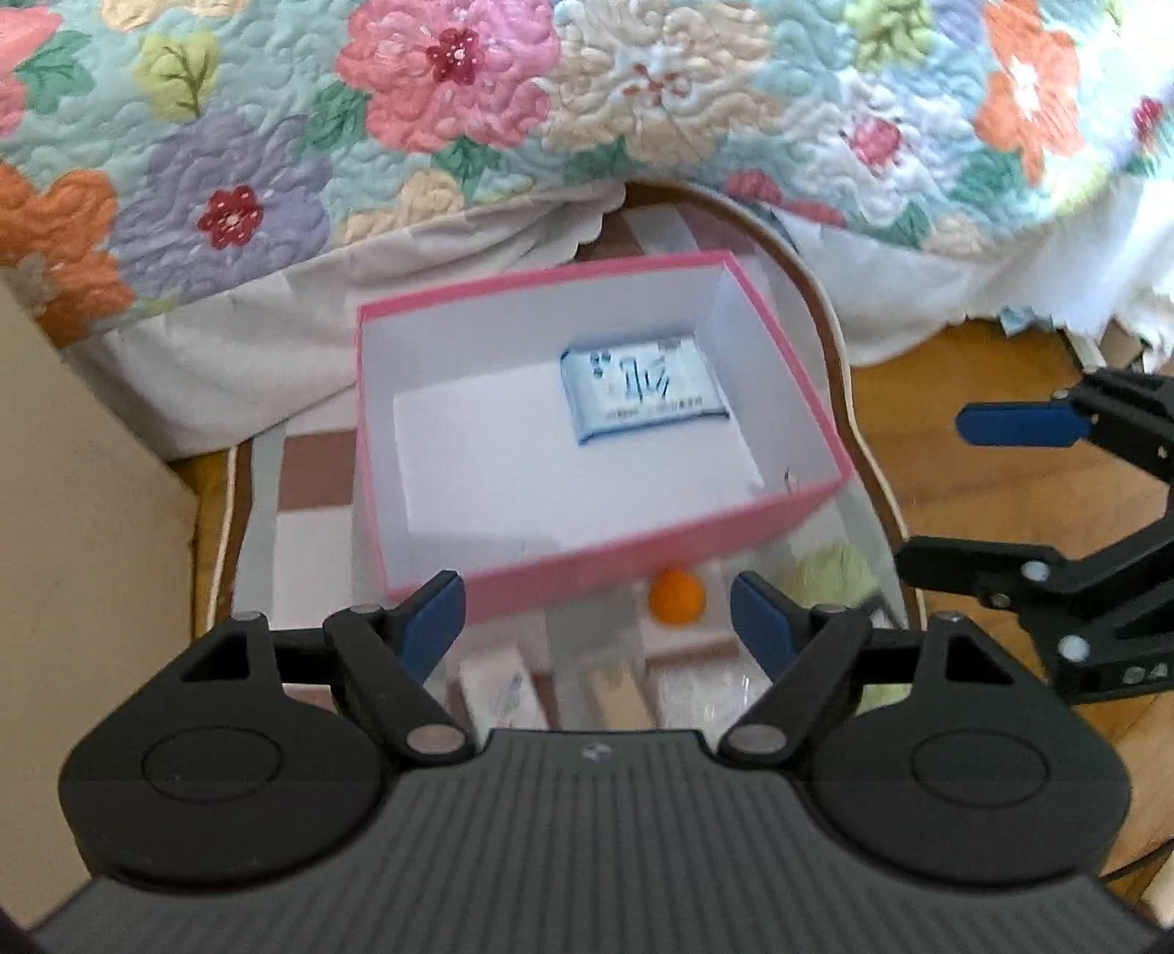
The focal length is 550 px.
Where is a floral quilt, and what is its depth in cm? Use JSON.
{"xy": [456, 111], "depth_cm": 31.8}
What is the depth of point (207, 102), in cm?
21.3
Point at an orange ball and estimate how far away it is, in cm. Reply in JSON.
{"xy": [677, 596], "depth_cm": 33.3}
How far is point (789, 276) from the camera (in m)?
0.426
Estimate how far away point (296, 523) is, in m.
0.368
